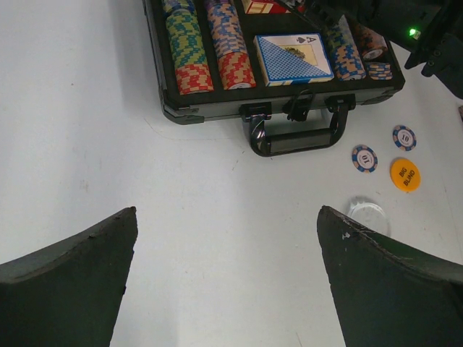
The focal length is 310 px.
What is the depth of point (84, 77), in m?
0.379
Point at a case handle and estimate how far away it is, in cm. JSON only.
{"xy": [291, 142], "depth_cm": 40.0}
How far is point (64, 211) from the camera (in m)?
0.334
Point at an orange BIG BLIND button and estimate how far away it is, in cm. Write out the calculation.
Position in the image: (404, 171)
Edge pixels: (393, 163), (417, 187)
Apparent size = √((417 - 393)² + (187 - 163)²) = 34 px
Real size ≈ 5.0 cm
Distance = focal length · real size / apparent size = 310 · 5.0 / 34 = 45.6 cm
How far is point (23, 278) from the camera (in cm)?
6.7
